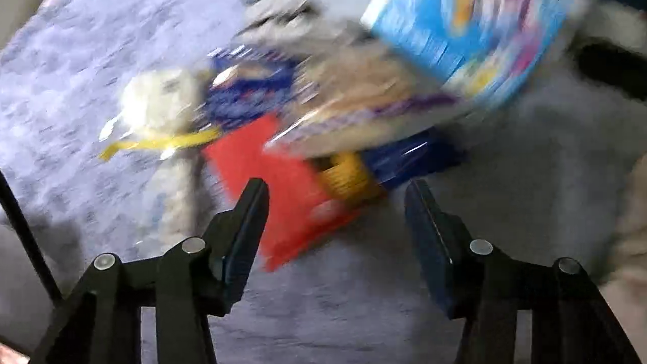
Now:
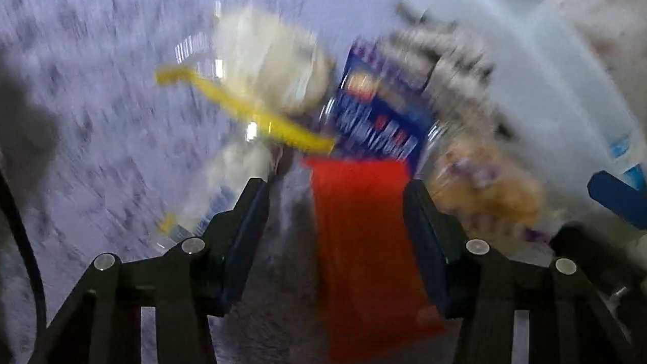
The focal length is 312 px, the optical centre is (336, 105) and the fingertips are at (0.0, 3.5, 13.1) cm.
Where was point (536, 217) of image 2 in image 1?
[421, 86]
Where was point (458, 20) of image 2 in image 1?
out of view
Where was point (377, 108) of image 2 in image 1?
[243, 86]
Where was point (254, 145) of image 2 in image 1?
[174, 161]
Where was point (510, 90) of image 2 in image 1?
[351, 2]
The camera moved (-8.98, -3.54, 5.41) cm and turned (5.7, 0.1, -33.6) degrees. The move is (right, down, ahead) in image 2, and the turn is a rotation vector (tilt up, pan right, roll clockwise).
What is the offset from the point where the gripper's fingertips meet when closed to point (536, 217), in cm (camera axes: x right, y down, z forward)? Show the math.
In image 1: (421, 86)
Lens distortion: too large to triangulate
Estimated depth ≈ 16.7 cm
Right of the camera ≈ 13.2 cm
Down from the camera ≈ 7.4 cm
Offset = (right, down, depth) - fingertips = (13.2, 7.4, 16.7) - (0.0, 3.5, 13.1) = (13.2, 3.9, 3.6) cm
Between the fingers? no
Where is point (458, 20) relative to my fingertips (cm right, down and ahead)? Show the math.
In image 1: out of view, so can't triangulate
Estimated depth ≈ 23.3 cm
Right of the camera ≈ 9.9 cm
Down from the camera ≈ -7.0 cm
Offset = (right, down, depth) - fingertips = (9.9, -7.0, 23.3) - (0.0, 3.5, 13.1) = (9.9, -10.5, 10.2) cm
Between the fingers? no
